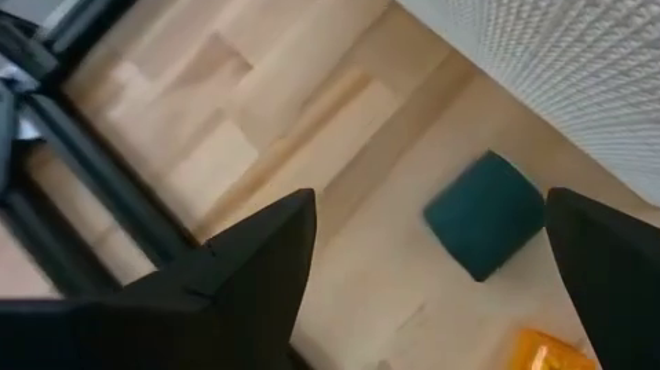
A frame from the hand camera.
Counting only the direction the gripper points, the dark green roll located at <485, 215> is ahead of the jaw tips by 9.5 centimeters.
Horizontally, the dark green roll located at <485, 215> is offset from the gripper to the right.
